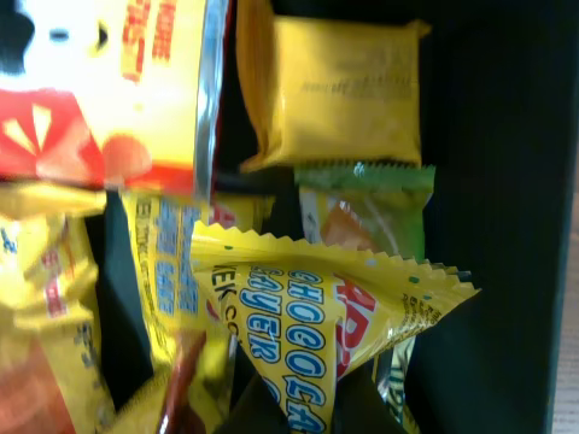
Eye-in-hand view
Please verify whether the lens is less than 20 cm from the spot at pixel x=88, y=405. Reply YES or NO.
YES
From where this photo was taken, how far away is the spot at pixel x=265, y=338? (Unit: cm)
6.9 cm
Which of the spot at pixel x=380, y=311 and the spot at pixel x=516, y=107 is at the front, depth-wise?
the spot at pixel x=380, y=311
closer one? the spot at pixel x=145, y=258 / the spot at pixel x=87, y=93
the spot at pixel x=87, y=93
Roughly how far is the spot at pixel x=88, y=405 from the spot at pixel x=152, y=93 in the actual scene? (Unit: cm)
10.0 cm
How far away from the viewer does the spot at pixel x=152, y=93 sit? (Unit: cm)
8.5 cm
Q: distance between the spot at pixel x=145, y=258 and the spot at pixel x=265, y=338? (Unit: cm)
7.3 cm
